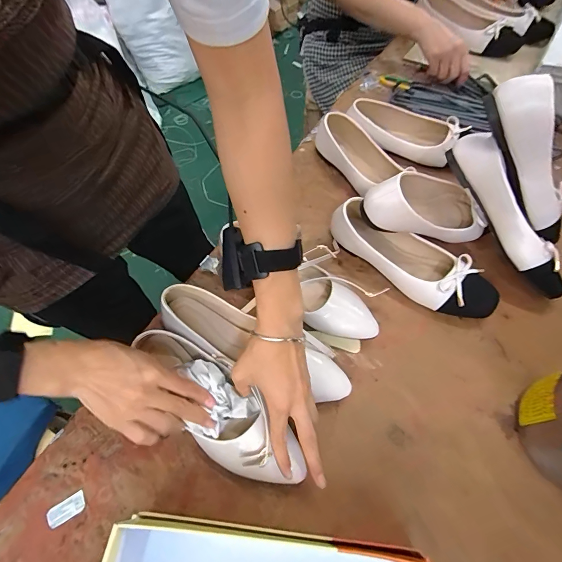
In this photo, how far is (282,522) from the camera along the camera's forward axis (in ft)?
1.216

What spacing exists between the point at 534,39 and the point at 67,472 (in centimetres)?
119.3

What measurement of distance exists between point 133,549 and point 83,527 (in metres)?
0.067

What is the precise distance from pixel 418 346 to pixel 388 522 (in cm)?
21.0

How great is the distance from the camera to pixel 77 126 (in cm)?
38.5

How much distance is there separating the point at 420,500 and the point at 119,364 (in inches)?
14.13

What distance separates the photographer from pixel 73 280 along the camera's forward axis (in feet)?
1.676

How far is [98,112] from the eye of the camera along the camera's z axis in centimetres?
40.8

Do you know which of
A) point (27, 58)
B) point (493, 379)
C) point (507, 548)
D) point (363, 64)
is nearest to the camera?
point (27, 58)

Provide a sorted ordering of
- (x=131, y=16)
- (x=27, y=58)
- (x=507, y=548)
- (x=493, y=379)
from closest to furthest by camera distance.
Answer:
(x=27, y=58)
(x=507, y=548)
(x=493, y=379)
(x=131, y=16)

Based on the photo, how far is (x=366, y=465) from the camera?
15.85 inches

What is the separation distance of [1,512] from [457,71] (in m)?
1.018

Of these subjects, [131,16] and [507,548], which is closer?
[507,548]

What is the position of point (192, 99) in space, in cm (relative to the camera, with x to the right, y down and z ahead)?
(-49.3, -101.0, 191.2)

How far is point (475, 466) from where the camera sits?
39.9 centimetres

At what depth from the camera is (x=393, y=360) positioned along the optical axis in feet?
1.510

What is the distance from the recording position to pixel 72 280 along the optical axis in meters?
0.509

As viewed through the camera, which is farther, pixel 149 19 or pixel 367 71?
pixel 149 19

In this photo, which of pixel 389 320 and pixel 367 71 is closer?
pixel 389 320

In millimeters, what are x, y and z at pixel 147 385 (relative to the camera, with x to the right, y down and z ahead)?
(-133, 104, 341)

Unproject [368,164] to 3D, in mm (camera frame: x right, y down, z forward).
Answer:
(158, -209, 620)

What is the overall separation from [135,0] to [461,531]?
2.305 m

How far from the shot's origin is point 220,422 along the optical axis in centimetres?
38.8
